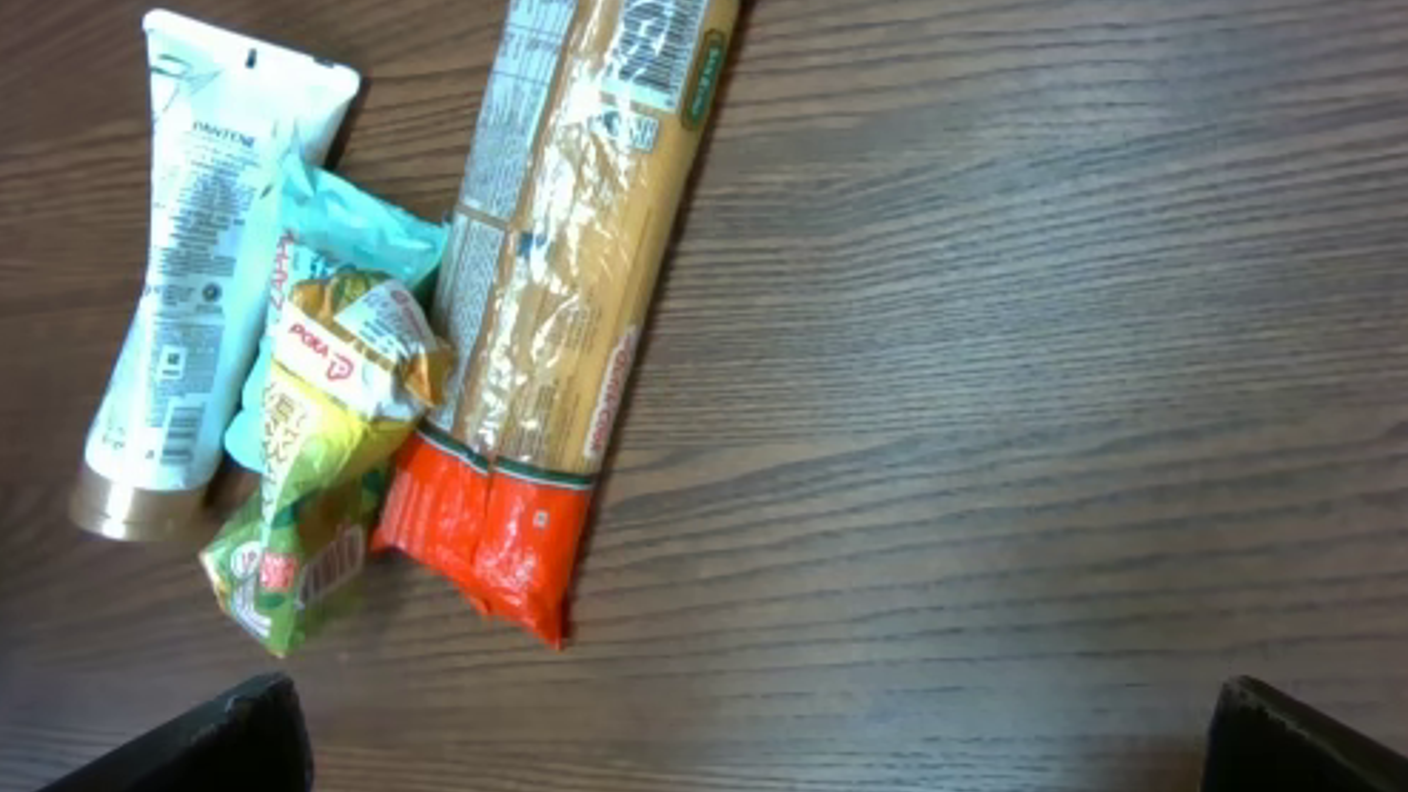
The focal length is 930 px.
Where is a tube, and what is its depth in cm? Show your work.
Position in the image: (252, 98)
Edges: (104, 533), (255, 40)
Apparent span = √((255 − 104)² + (533 − 40)²) = 516 px
Physical span ≈ 20.7 cm
Depth = focal length × physical span ÷ apparent span = 930 × 20.7 ÷ 516 = 37.3 cm
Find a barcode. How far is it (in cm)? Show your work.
Position in the image: (662, 9)
Edges: (620, 27), (695, 45)
Apparent span = √((695 − 620)² + (45 − 27)²) = 77 px
Physical span ≈ 2.5 cm
Depth = focal length × physical span ÷ apparent span = 930 × 2.5 ÷ 77 = 30.2 cm
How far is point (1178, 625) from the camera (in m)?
0.289
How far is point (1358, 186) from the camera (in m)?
0.270
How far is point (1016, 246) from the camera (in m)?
0.301
